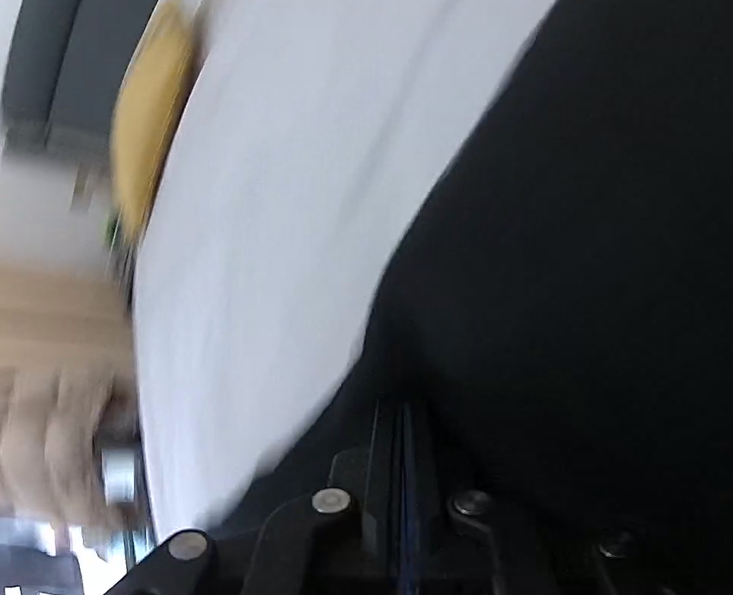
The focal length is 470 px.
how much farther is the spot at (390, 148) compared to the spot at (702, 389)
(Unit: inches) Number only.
3.9
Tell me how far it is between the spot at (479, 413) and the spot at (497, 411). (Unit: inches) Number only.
0.2
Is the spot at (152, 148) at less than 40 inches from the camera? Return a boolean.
True
